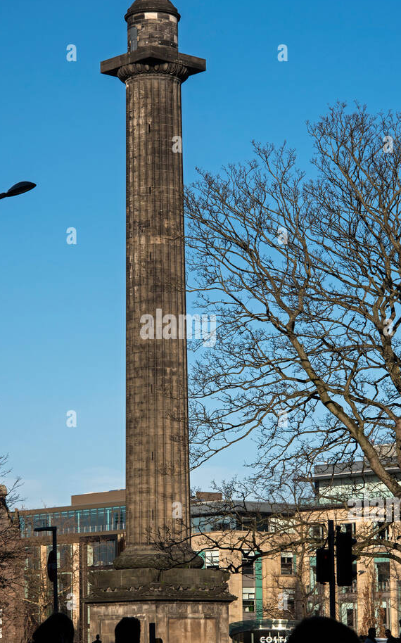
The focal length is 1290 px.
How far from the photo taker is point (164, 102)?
4502 centimetres

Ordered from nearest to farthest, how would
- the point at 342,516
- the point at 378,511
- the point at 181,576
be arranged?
the point at 378,511 → the point at 181,576 → the point at 342,516

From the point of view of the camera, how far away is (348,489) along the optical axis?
138 feet

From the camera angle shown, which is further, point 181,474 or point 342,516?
point 342,516

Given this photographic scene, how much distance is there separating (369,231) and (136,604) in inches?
589

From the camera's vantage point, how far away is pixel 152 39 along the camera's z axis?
45.4 metres

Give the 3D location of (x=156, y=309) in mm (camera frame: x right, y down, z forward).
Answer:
(-1482, -414, 43482)

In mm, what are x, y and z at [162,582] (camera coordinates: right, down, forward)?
(-1228, 8360, 41155)

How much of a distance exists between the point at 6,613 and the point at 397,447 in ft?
99.1

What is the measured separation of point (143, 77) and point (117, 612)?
18.3 m

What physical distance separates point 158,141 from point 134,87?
7.67 feet

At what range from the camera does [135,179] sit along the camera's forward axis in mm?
44324

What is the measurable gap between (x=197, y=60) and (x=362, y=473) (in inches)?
704

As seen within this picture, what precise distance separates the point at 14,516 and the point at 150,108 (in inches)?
1317

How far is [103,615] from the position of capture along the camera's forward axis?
1648 inches

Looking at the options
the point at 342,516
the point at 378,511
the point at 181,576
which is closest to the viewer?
the point at 378,511

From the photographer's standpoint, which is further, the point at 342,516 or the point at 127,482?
the point at 342,516

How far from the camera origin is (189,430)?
39323mm

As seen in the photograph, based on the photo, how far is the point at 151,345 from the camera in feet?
142

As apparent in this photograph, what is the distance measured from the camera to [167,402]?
142 feet

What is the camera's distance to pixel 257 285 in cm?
3439

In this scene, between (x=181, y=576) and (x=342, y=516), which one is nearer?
(x=181, y=576)

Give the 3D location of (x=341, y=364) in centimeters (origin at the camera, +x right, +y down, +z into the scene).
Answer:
(360, 111, 3302)
